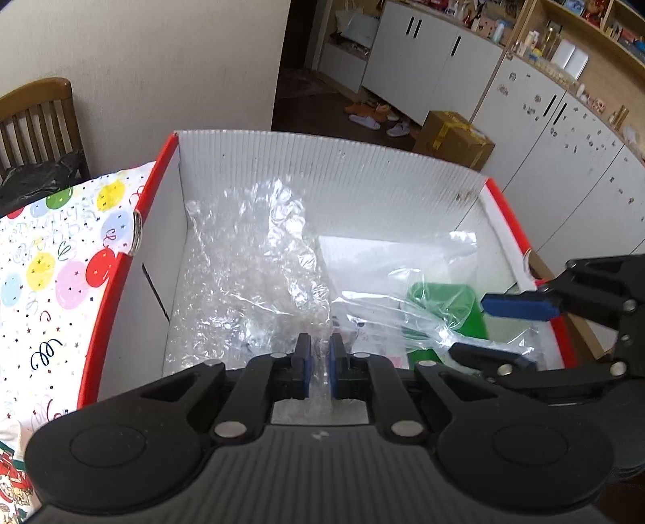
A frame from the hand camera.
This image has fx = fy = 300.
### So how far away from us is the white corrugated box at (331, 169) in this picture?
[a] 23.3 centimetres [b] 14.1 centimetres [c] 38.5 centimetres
[a] 23.3 centimetres

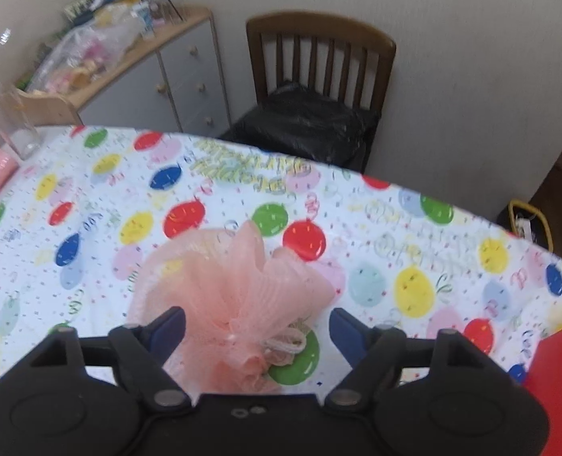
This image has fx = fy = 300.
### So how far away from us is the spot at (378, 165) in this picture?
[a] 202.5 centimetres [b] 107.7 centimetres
[b] 107.7 centimetres

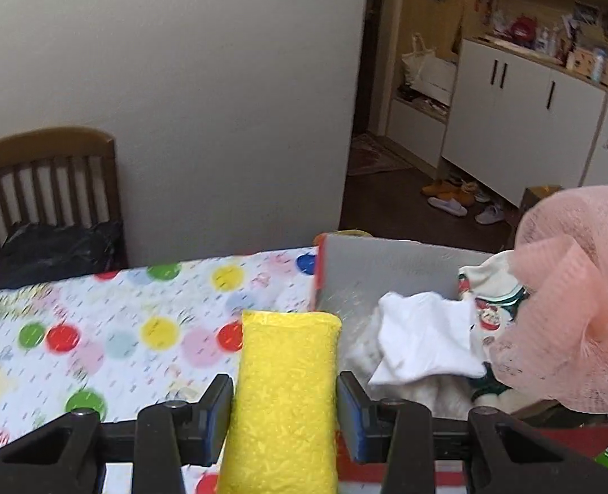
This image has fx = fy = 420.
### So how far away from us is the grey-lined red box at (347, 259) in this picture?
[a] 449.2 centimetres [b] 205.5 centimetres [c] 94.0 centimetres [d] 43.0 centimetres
[d] 43.0 centimetres

